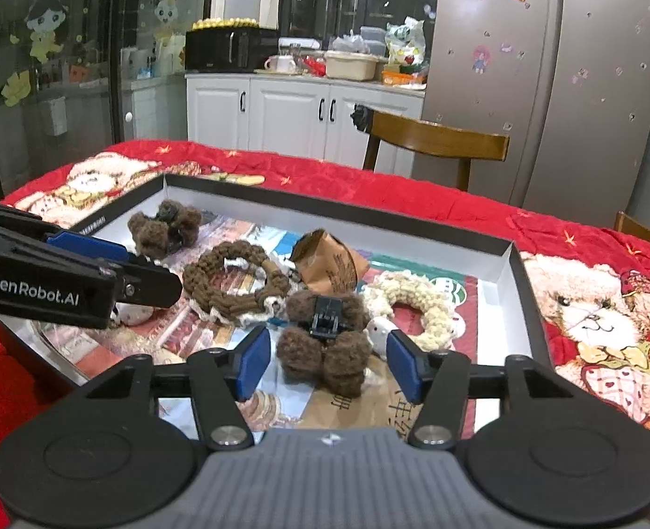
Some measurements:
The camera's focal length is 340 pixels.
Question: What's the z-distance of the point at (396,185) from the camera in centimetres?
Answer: 42.5

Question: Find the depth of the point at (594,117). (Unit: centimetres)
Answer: 89.0

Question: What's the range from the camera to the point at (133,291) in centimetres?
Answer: 14.9

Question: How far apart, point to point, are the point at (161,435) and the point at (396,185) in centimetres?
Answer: 41.2

